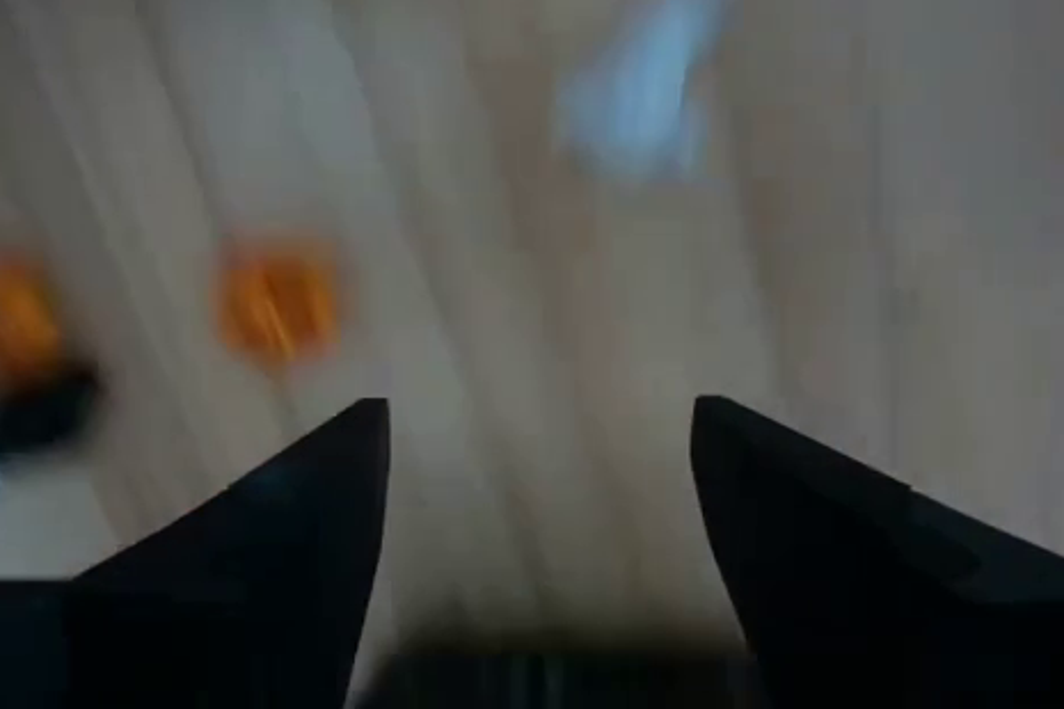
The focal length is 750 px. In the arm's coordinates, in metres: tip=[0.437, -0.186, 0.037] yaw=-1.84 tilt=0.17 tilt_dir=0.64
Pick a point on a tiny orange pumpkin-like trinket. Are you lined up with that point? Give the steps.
Tiny orange pumpkin-like trinket: at (278, 275)
Where the gripper would land: (552, 353)
Offset right in the picture ≈ -0.052 m
Offset up in the picture ≈ 0.014 m
Picture right, in the arm's axes = (cos(yaw), sin(yaw)) = (cos(-1.84), sin(-1.84)) = (-0.266, -0.964)
Picture up, in the arm's axes = (-sin(yaw), cos(yaw)) = (0.964, -0.266)
Move = offset right × picture right + offset up × picture up = -0.052 × (-0.266, -0.964) + 0.014 × (0.964, -0.266) = (0.027, 0.046) m
Target = tip + move = (0.437, -0.186) + (0.027, 0.046) = (0.464, -0.140) m
Length of the move = √(0.027² + 0.046²) = 0.053 m
Lined up (within 0.02 m)? 0.053 ≥ 0.02, so no
